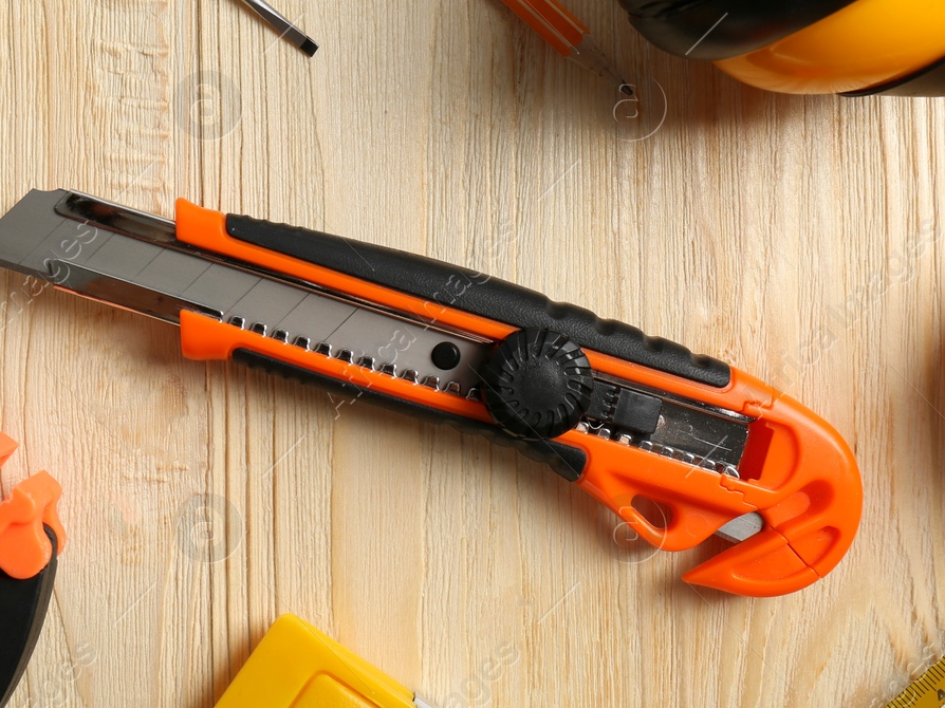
Q: Please estimate the real-world length of the black rubber grip near (x=479, y=297), taking its longest visible dimension. I need it in metres. Reply in plain English.
A: It measures roughly 0.10 m.
Q: What's the orange tool handle near (x=597, y=464)'s width in metres? Reply in plain English.
A: The orange tool handle near (x=597, y=464): about 0.03 m.
Q: distance camera the orange tool handle near (x=597, y=464)
I need it in metres. Reply in plain English.
A: Depth: 0.25 m.
